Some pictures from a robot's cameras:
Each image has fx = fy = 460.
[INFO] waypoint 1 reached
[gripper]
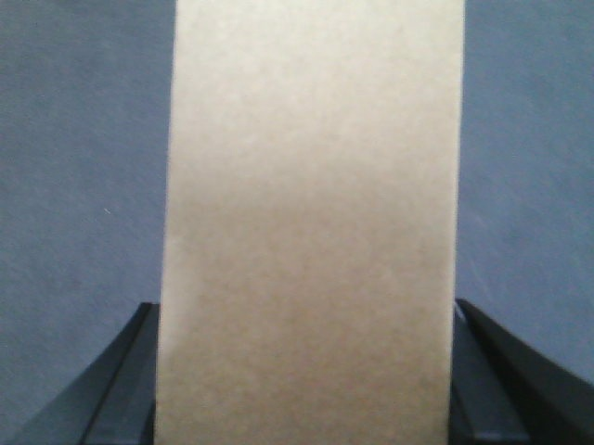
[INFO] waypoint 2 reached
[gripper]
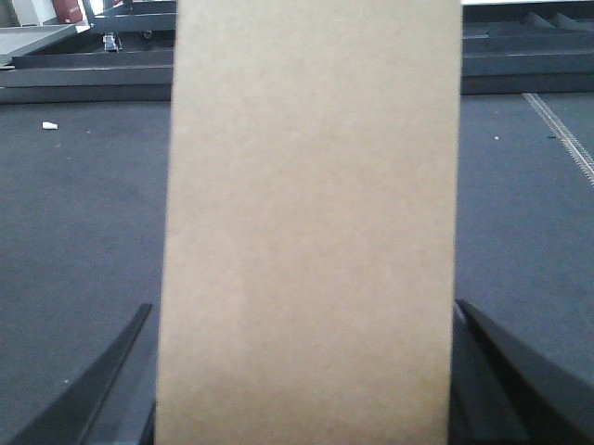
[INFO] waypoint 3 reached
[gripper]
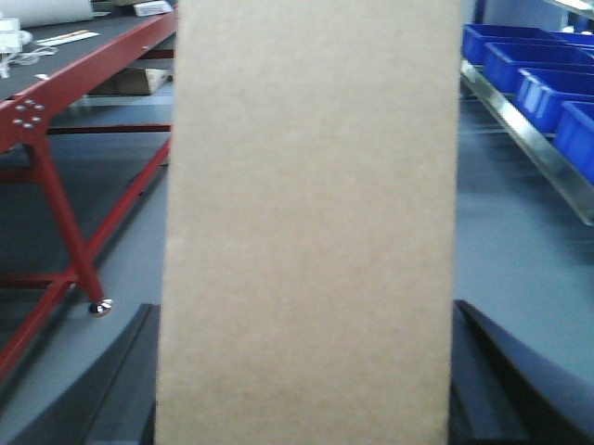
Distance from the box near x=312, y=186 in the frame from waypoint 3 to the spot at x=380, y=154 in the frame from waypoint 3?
12 millimeters

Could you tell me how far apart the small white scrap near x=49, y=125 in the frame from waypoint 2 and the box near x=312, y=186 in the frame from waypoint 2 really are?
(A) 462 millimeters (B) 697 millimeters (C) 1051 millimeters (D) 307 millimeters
(C)

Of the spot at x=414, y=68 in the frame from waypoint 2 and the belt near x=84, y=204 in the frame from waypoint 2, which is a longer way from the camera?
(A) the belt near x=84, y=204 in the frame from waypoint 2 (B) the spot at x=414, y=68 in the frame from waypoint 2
(A)

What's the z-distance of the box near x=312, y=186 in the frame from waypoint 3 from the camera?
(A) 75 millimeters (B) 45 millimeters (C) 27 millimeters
(A)

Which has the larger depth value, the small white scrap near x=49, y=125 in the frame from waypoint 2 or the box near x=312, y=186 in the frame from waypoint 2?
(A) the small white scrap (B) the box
(A)

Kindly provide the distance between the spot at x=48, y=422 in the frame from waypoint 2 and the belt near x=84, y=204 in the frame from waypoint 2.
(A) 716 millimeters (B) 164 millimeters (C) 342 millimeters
(A)

